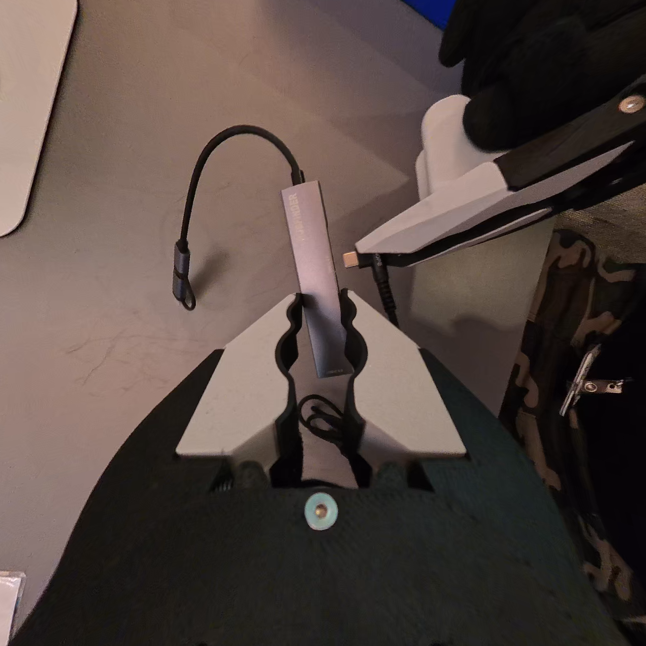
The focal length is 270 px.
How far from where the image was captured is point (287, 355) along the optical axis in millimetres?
102

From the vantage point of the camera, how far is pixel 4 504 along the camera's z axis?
0.238 meters

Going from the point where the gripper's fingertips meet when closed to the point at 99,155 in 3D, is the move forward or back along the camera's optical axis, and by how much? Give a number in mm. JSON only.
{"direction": "forward", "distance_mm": 81}

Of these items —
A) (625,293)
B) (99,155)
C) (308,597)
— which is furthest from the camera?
(625,293)

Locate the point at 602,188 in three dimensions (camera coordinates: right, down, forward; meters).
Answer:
(0.129, -0.062, 0.125)

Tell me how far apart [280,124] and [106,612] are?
30.3cm

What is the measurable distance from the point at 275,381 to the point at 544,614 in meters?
0.067

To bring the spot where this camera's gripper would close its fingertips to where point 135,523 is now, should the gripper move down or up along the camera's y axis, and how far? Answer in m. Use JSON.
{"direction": "down", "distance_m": 0.053}

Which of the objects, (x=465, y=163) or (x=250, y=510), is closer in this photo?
(x=250, y=510)

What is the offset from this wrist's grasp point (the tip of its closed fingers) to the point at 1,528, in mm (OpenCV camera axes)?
(-284, 196, 88)

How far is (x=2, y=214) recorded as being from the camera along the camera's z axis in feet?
0.735

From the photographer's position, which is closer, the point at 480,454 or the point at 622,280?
the point at 480,454

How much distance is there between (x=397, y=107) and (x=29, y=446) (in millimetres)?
453

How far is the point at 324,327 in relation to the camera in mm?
148

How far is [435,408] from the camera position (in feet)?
0.239

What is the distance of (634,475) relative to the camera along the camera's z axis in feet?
0.821

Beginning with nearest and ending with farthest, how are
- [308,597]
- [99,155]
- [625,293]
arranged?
1. [308,597]
2. [99,155]
3. [625,293]

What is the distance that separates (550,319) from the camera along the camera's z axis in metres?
0.315

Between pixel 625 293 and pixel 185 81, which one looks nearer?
pixel 185 81

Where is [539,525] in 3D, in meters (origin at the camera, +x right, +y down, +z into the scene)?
(0.040, 0.038, 0.051)

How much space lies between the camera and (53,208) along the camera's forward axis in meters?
0.231

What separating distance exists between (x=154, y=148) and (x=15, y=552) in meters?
0.378

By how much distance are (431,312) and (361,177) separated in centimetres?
14.6

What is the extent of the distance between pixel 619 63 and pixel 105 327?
1.112ft

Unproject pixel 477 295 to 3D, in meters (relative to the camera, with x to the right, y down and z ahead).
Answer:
(0.156, -0.028, 0.273)

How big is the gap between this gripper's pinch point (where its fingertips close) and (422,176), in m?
0.086

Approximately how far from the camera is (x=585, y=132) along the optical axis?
0.294ft
